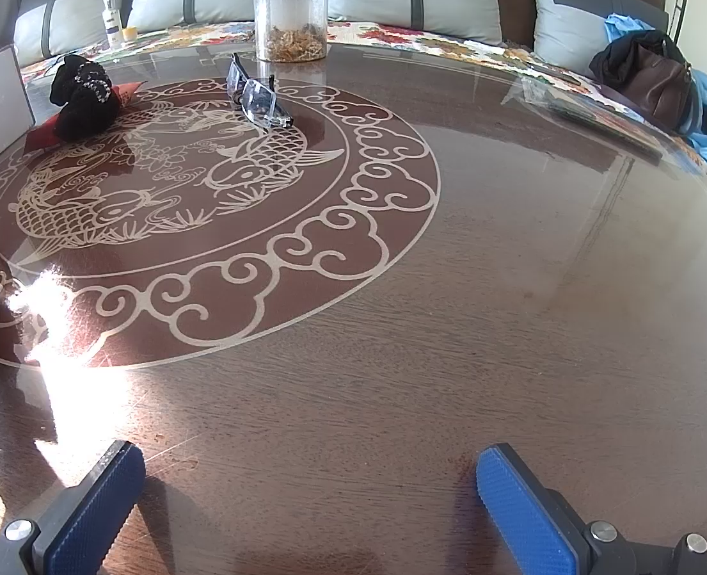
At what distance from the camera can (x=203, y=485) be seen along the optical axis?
98 millimetres

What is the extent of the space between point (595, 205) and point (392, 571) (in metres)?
0.254

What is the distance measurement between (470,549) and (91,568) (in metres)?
0.101

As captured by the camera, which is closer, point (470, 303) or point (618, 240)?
point (470, 303)

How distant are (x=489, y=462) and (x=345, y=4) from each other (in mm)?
1223

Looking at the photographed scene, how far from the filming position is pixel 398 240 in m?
0.179

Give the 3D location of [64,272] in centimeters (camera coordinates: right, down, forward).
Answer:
(-13.5, -1.1, 15.0)

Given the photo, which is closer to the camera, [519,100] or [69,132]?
[69,132]

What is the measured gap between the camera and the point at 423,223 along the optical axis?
190 millimetres

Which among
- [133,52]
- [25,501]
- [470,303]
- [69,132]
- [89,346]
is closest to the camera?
[25,501]

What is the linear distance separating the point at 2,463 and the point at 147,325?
0.263 ft

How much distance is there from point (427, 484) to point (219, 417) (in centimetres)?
6.8

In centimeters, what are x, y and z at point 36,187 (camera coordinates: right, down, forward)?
(-21.5, -7.8, 20.2)

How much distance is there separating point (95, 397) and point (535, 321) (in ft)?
0.568

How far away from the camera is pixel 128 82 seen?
0.355 meters

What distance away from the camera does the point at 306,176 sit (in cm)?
21.0

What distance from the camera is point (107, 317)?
0.443ft

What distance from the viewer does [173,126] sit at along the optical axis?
10.04 inches

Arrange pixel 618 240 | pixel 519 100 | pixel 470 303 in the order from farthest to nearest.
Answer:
pixel 519 100 → pixel 618 240 → pixel 470 303

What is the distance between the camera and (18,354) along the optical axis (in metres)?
0.117

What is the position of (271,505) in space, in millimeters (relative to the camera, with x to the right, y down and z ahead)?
(-22, 61, 97)

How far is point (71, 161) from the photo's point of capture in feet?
0.738

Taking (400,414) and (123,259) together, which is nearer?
(400,414)
